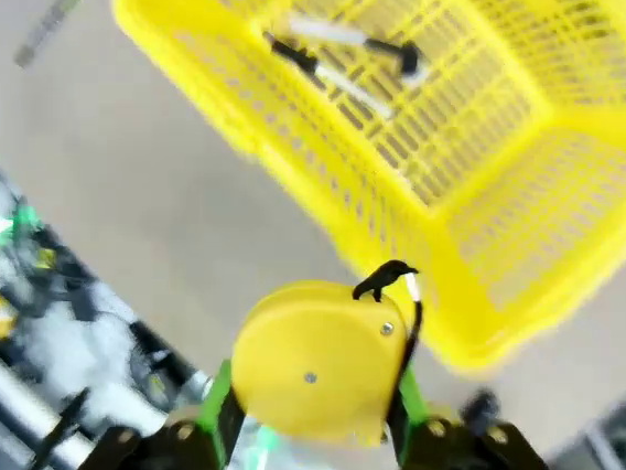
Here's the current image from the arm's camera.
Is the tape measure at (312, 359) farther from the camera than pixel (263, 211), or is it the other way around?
Pixel (263, 211) is deeper.
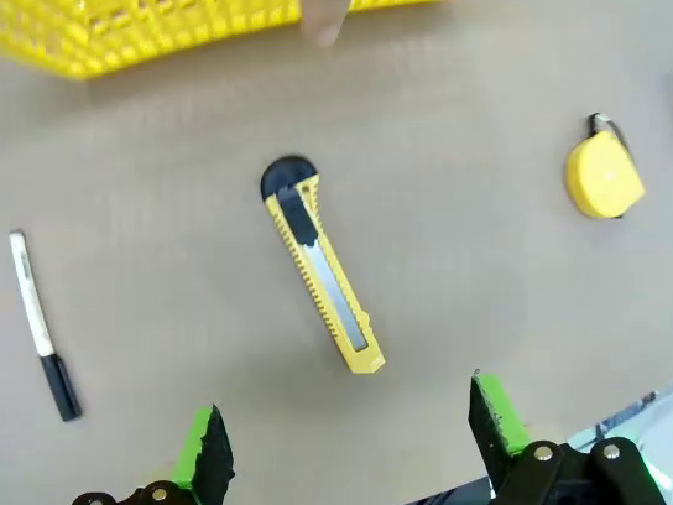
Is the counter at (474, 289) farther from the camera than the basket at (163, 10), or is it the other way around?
The counter is deeper.
